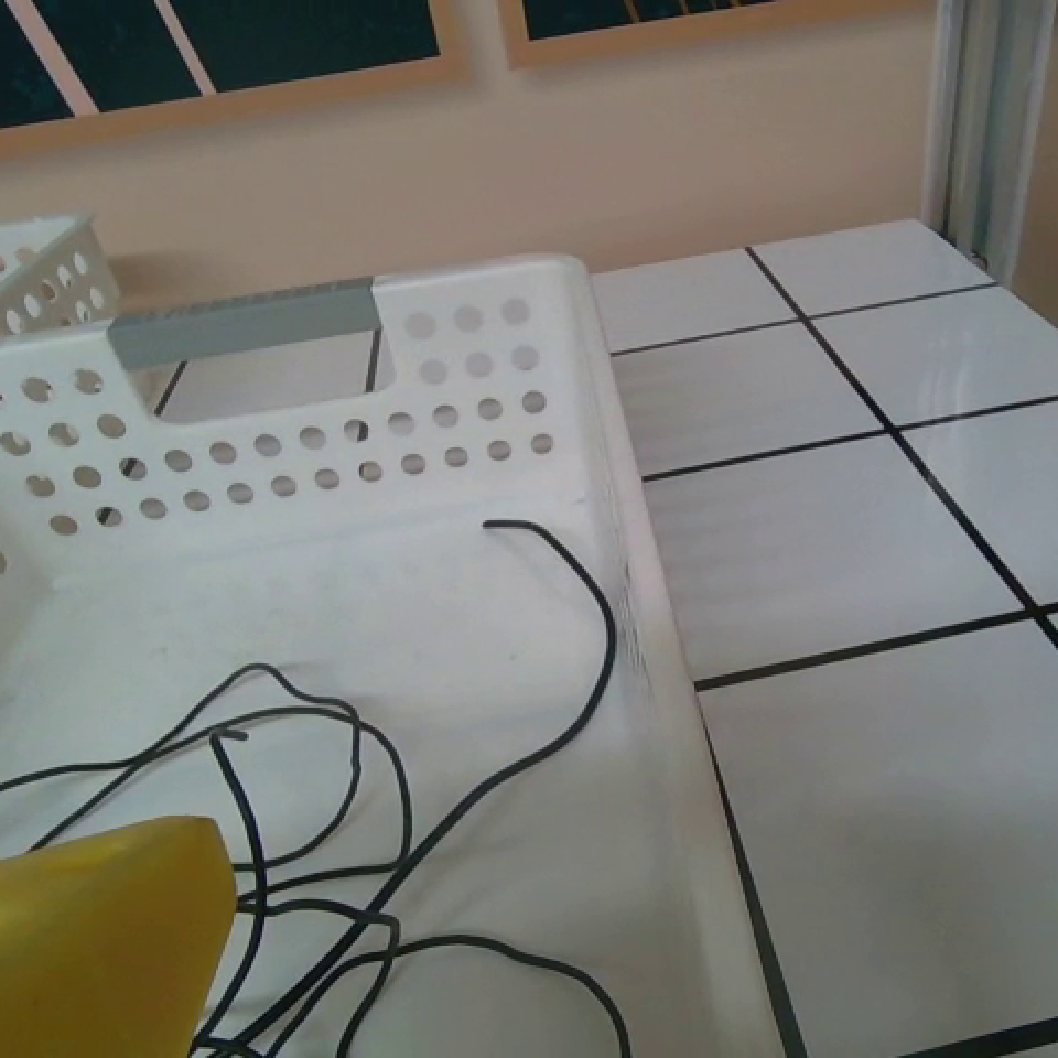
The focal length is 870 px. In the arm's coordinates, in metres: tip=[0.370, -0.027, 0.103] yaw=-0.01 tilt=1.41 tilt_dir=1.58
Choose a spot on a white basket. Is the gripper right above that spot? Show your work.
White basket: at (126, 556)
Where the gripper would land: (669, 915)
Offset right in the image ≈ -0.184 m
Offset up in the image ≈ 0.177 m
Image right, in the arm's axes = (cos(yaw), sin(yaw)) = (cos(-0.01), sin(-0.01)) = (1.000, -0.010)
Image up, in the arm's axes = (-sin(yaw), cos(yaw)) = (0.010, 1.000)
Move = offset right * image right + offset up * image up = -0.184 * (1.000, -0.010) + 0.177 * (0.010, 1.000) = (-0.182, 0.179) m
Goal = tip + move = (0.370, -0.027) + (-0.182, 0.179) = (0.188, 0.152) m
Length of the move = sqrt((-0.182)^2 + 0.179^2) = 0.255 m
Lined up (within 0.02 m)? 0.255 >= 0.02, so no
